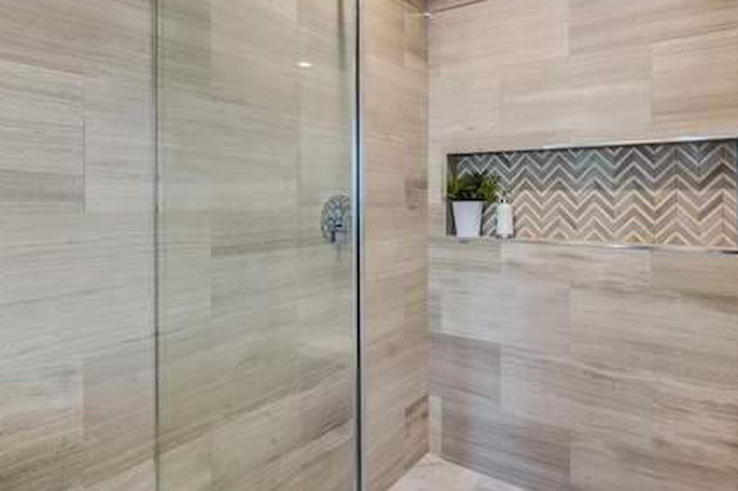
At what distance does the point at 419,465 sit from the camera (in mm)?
2044

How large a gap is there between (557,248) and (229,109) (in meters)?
1.26

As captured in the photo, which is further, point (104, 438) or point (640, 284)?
point (640, 284)

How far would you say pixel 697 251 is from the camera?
4.47 feet

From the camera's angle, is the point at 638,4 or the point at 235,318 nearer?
the point at 235,318

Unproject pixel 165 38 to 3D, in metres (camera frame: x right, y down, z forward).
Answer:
(-0.45, -0.47, 1.05)

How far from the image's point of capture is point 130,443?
1087 millimetres

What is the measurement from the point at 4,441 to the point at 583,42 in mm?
1927

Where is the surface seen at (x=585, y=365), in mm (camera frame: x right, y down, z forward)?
(830, 453, 1632)

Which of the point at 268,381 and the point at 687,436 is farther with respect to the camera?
the point at 687,436

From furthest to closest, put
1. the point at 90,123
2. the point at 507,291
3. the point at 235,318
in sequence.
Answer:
the point at 507,291
the point at 235,318
the point at 90,123

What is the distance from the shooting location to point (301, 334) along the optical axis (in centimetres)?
115

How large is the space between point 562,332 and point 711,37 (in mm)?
1166

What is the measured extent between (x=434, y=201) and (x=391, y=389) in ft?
2.70

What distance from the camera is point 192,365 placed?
1146 mm

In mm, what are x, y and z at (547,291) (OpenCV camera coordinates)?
(715, 178, 1702)

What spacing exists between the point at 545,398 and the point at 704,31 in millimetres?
1453

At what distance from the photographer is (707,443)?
1.40 metres

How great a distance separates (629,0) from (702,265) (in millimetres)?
972

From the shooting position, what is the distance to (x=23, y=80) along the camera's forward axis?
0.89 metres

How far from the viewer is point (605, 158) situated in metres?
1.63

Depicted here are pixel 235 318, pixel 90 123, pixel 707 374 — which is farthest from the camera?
pixel 707 374

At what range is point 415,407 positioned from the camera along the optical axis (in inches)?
80.0
